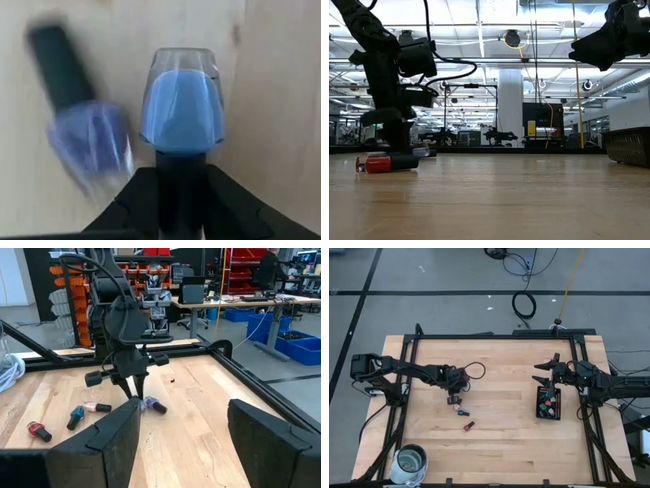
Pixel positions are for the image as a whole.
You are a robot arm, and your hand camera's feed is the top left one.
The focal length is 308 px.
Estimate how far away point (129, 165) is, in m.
0.108
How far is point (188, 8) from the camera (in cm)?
10.1
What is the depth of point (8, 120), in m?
0.113
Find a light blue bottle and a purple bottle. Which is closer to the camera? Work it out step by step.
Light blue bottle: at (181, 110), depth ~ 8.0 cm
Purple bottle: at (88, 133), depth ~ 10.2 cm
Compare the depths: 8.0 < 10.2
Closer to the camera: light blue bottle
